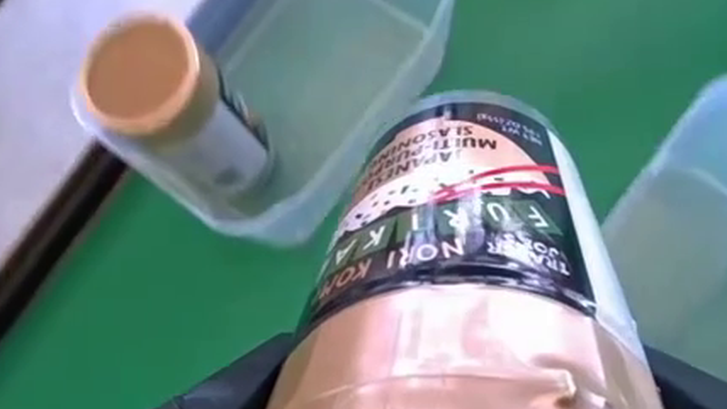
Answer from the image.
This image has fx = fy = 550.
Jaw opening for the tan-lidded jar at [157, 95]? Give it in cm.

~5.1 centimetres.

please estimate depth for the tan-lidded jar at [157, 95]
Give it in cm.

~24.7 centimetres.

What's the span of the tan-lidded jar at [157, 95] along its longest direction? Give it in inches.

~4.1 inches.

